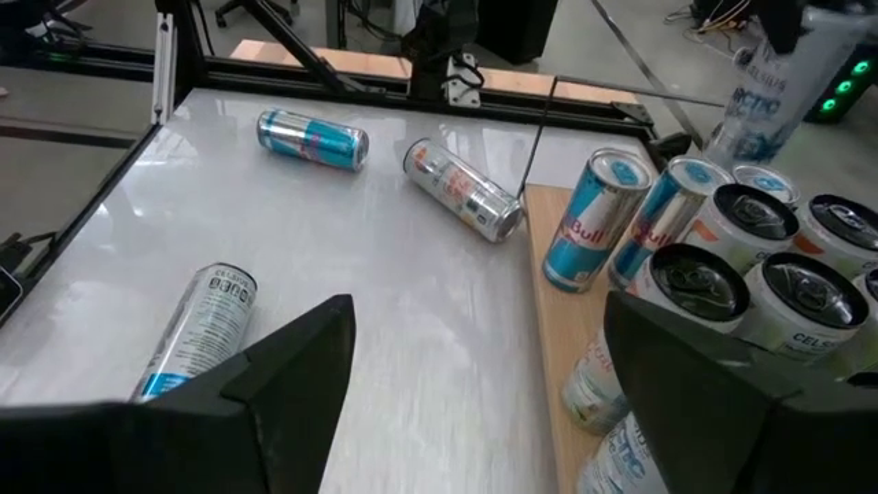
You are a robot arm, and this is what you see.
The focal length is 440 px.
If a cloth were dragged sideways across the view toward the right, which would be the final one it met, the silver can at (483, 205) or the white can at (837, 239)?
the white can
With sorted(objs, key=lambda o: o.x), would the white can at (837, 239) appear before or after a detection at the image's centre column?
after
